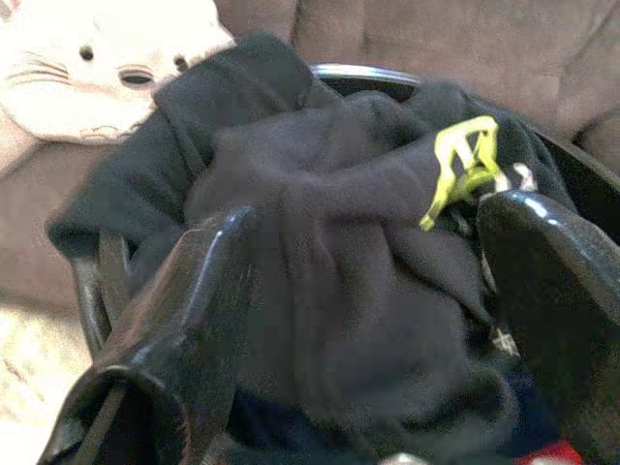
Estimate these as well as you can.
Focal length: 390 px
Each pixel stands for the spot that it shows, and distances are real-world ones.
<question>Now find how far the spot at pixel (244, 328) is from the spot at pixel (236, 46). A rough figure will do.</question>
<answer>10 inches</answer>
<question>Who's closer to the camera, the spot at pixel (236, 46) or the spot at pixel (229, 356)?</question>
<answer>the spot at pixel (229, 356)</answer>
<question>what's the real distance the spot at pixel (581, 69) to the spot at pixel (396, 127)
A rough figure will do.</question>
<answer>33 inches</answer>
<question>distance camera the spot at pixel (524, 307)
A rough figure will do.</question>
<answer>3 inches</answer>
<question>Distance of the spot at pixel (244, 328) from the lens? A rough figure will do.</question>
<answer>3 inches</answer>
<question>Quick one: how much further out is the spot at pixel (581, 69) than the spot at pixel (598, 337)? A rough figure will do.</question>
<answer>30 inches</answer>
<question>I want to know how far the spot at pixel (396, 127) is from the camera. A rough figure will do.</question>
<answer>9 inches</answer>
